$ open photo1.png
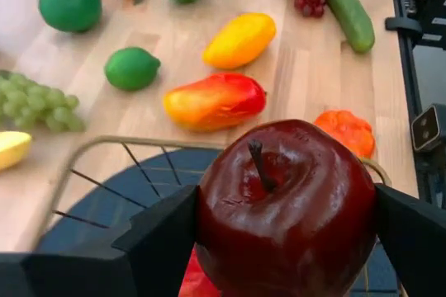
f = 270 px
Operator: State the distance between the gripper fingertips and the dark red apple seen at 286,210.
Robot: 2.9cm.
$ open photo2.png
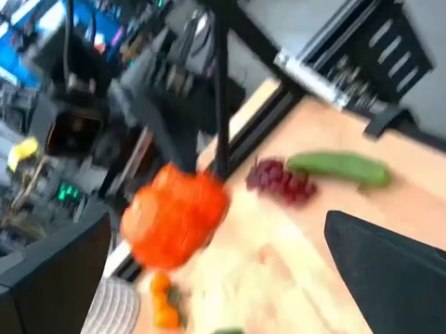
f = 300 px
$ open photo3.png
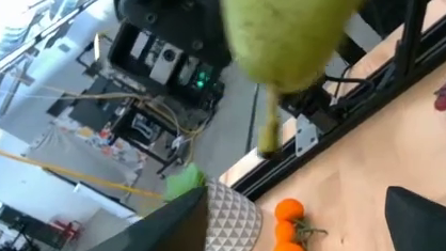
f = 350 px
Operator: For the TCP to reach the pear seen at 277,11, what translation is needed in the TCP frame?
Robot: Left 0.8cm; up 5.7cm; back 0.2cm.
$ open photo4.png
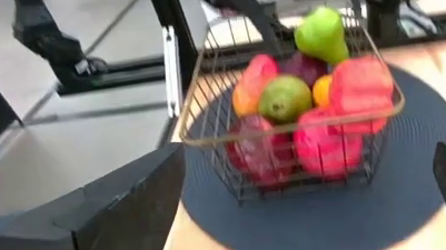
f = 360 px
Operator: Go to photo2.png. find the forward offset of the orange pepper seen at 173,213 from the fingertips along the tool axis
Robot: 7.1cm.
